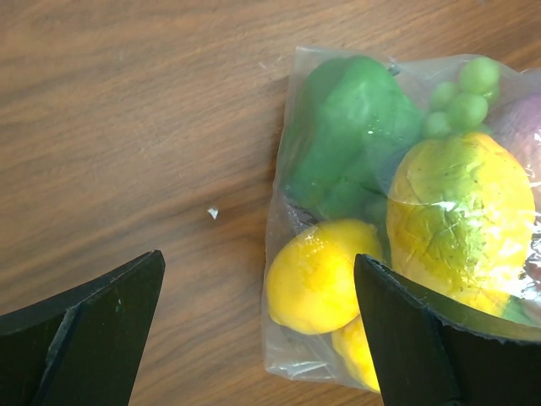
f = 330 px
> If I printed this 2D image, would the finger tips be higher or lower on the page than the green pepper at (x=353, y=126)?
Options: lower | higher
lower
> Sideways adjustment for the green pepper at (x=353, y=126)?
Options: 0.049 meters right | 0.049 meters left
0.049 meters right
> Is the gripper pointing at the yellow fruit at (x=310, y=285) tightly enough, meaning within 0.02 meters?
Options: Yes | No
No
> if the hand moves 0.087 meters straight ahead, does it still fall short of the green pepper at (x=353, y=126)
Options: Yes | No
No
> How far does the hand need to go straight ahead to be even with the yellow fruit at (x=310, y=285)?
0.009 meters
